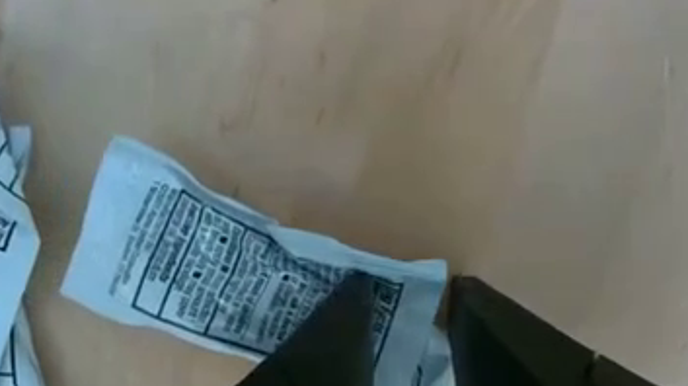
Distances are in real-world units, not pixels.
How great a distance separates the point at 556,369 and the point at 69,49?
92 mm

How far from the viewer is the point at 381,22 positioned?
104 mm

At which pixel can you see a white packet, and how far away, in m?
(203,268), 0.106 m

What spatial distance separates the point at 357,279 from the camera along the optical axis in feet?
0.34

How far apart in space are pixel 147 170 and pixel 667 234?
0.289 ft

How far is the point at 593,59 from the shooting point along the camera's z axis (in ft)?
0.33

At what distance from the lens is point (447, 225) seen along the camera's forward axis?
10.8 cm

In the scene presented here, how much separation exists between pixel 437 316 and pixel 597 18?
5.5 centimetres

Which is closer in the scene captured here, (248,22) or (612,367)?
(612,367)

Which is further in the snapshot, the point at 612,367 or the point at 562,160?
the point at 562,160

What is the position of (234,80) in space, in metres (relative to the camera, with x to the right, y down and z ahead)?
(-0.018, -0.019, 0.108)

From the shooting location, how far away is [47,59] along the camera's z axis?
110 millimetres

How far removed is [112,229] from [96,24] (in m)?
0.03

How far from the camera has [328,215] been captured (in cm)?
11.0

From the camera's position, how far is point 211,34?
107 millimetres

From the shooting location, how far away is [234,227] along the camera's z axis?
0.11 m

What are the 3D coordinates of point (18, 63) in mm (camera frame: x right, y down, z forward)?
(-55, -22, 110)

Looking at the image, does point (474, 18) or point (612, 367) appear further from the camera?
point (474, 18)
